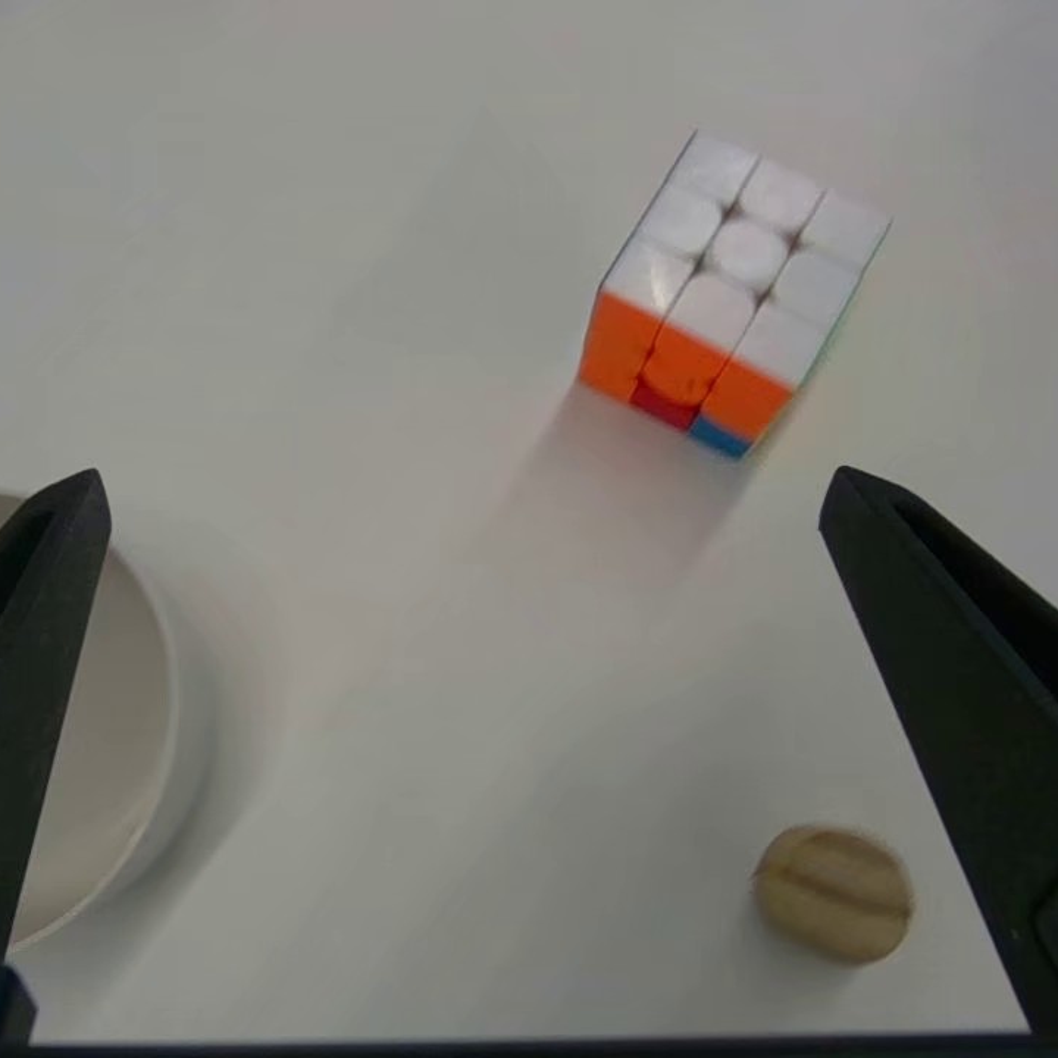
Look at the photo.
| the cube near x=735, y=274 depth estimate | 23.8 centimetres. |
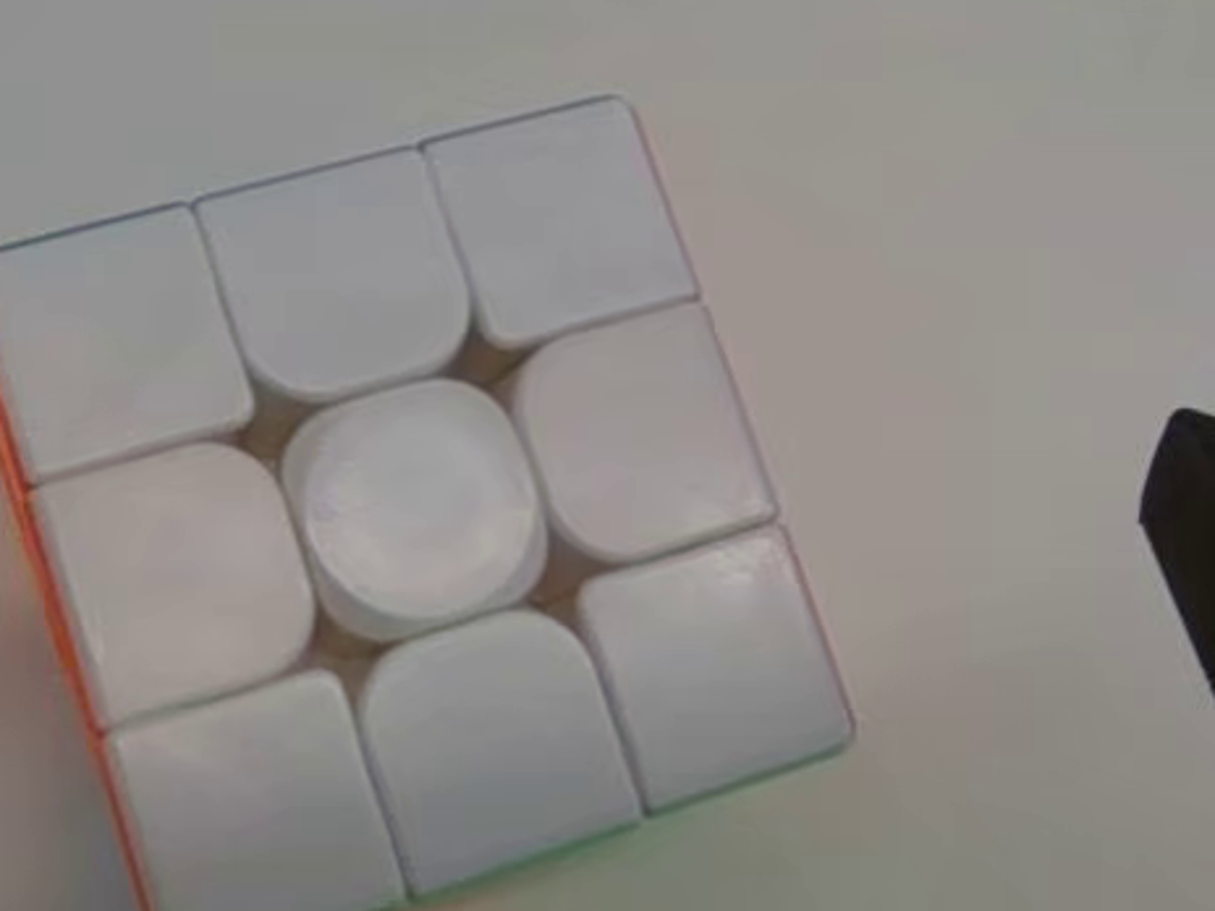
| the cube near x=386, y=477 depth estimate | 12.6 centimetres. |
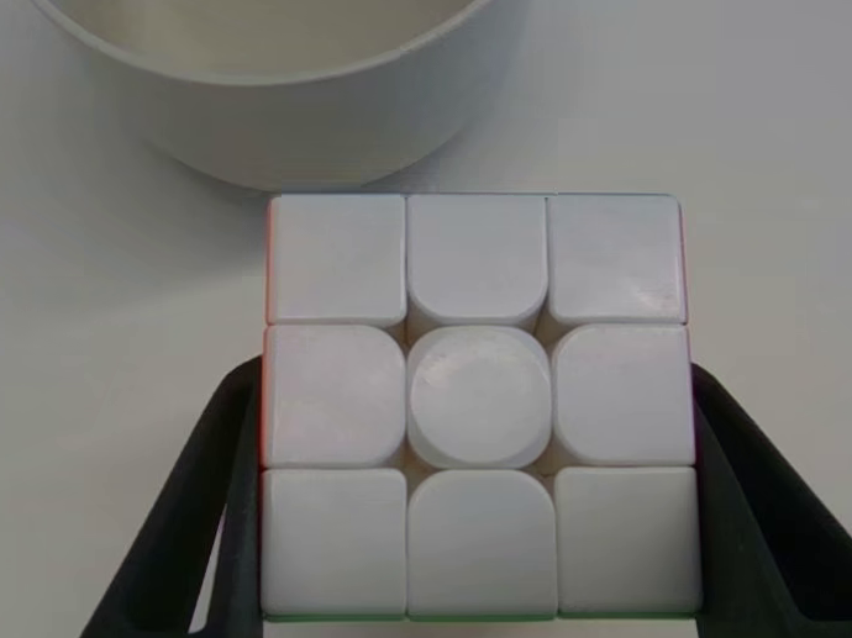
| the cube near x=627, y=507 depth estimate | 10.7 centimetres. |
